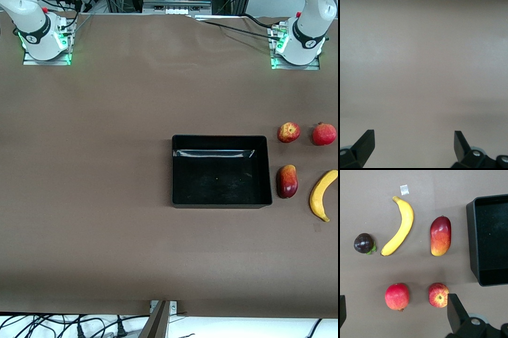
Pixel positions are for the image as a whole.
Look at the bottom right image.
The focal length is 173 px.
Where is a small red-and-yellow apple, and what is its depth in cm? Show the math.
Position in the image: (438, 295)
Opposite edges: (438, 283), (438, 307)
Apparent span = 307 - 283 = 24 px
True span ≈ 7.1 cm
Distance = focal length × true span / apparent span = 173 × 7.1 / 24 = 51.2 cm
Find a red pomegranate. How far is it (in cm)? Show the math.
Position in the image: (397, 296)
Opposite edges: (397, 283), (397, 310)
Apparent span = 310 - 283 = 27 px
True span ≈ 7.8 cm
Distance = focal length × true span / apparent span = 173 × 7.8 / 27 = 50.0 cm
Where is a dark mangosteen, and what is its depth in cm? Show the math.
Position in the image: (364, 243)
Opposite edges: (353, 243), (375, 243)
Apparent span = 375 - 353 = 22 px
True span ≈ 6.4 cm
Distance = focal length × true span / apparent span = 173 × 6.4 / 22 = 50.3 cm
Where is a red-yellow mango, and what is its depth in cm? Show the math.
Position in the image: (441, 235)
Opposite edges: (440, 216), (441, 255)
Apparent span = √((441 - 440)² + (255 - 216)²) = 39 px
True span ≈ 11.5 cm
Distance = focal length × true span / apparent span = 173 × 11.5 / 39 = 51.0 cm
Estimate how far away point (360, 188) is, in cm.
54.9
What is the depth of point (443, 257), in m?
0.56
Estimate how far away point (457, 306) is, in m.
0.12
